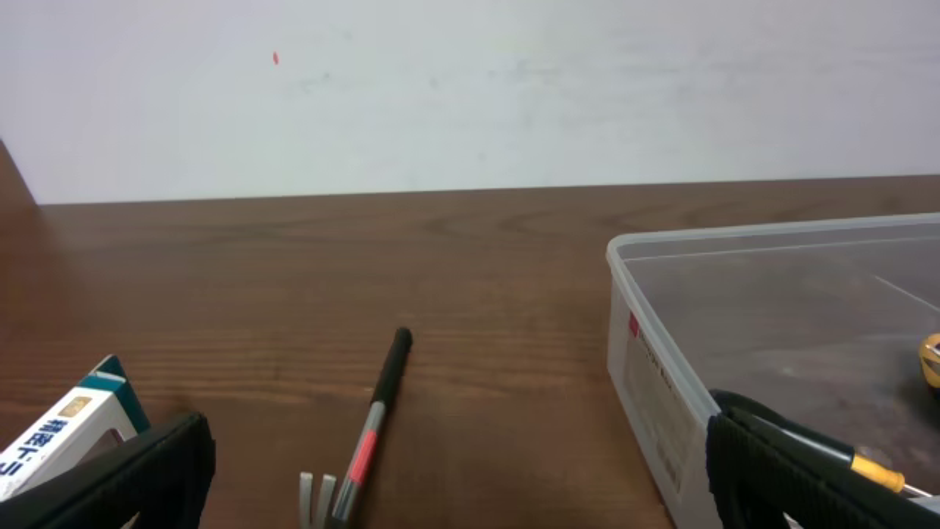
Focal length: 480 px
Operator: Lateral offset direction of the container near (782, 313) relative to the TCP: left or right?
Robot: I'm going with right.
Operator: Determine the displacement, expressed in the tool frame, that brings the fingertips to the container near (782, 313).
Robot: Go 23.5 centimetres to the right, 11.8 centimetres down and 23.6 centimetres forward.
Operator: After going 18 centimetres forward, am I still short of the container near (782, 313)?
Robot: yes
